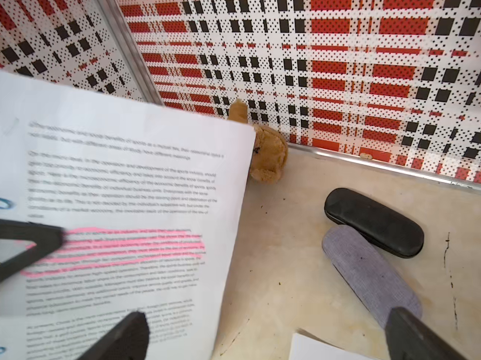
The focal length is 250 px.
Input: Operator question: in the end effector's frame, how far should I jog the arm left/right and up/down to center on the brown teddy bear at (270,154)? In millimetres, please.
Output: You'd move 8 millimetres right and 73 millimetres down.
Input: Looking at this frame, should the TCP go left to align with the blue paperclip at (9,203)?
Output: Yep
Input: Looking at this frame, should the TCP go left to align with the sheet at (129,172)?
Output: Yep
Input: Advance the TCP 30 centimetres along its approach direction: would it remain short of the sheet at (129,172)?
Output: Nope
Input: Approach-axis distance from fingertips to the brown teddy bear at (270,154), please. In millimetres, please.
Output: 409 millimetres from the fingertips.
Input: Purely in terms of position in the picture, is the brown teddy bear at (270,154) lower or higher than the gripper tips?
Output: In the picture, the brown teddy bear at (270,154) appears higher than the gripper tips.
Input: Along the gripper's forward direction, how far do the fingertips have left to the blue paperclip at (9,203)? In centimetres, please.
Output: Still 8.7 centimetres.
